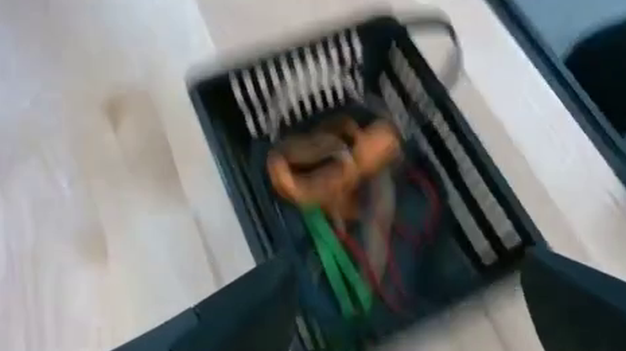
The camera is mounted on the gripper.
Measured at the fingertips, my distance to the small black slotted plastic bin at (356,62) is 15.5 cm.
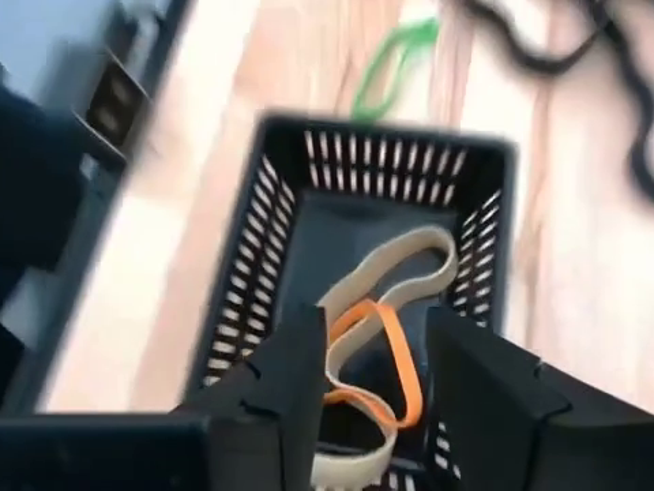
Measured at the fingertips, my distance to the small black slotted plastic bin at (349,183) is 12.9 cm.
